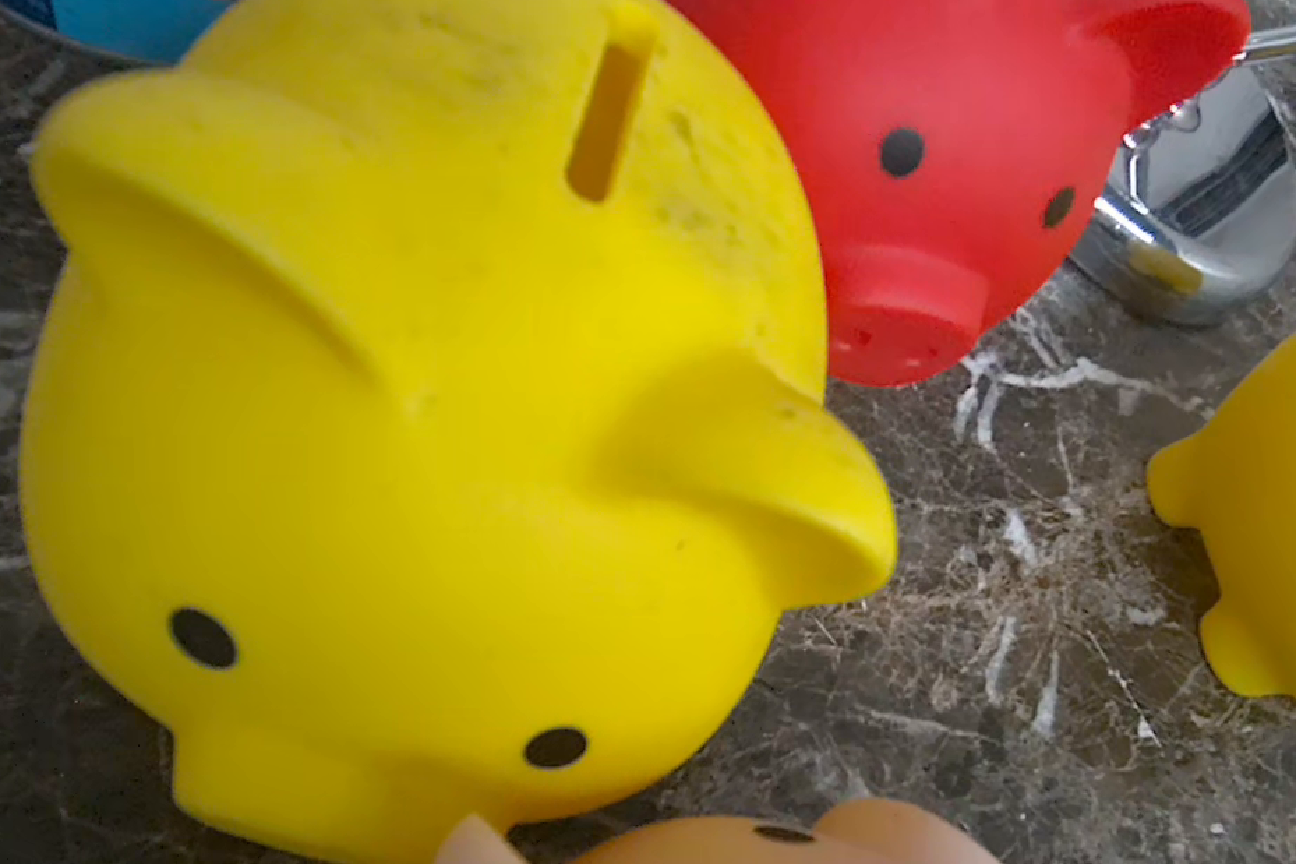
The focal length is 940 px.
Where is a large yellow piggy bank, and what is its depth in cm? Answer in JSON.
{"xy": [447, 480], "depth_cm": 9.0}
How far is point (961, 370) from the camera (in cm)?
26.6
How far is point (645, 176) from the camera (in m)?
0.10
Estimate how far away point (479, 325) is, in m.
0.09
